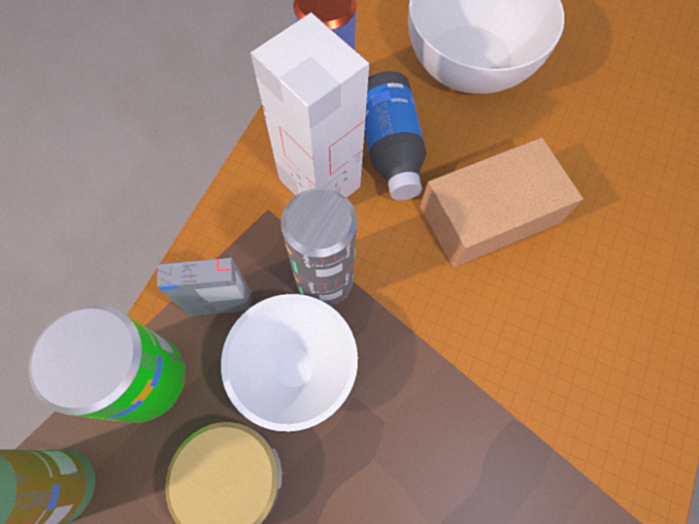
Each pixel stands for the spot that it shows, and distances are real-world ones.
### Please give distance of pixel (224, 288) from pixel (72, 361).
115 millimetres.

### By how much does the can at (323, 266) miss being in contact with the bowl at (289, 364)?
5 millimetres.

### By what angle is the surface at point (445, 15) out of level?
49 deg.

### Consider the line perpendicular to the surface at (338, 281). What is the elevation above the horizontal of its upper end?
0 deg.

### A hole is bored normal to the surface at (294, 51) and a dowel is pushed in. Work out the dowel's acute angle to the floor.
90 deg.

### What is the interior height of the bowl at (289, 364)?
45 millimetres.

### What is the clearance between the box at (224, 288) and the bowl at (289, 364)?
13 millimetres.

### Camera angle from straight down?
21 deg.

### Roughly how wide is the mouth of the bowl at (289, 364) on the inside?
98 millimetres.

